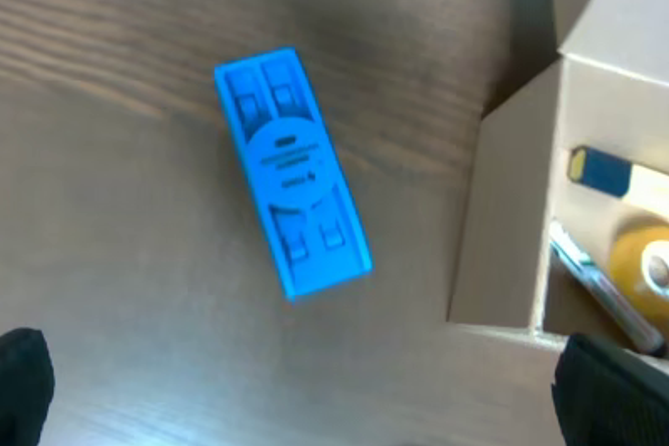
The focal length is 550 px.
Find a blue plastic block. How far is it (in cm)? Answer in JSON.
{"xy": [304, 202], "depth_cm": 30.5}
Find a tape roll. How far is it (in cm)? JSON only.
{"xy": [658, 265], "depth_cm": 33.4}
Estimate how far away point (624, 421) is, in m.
0.08
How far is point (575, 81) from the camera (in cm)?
28.2
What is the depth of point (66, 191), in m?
0.31
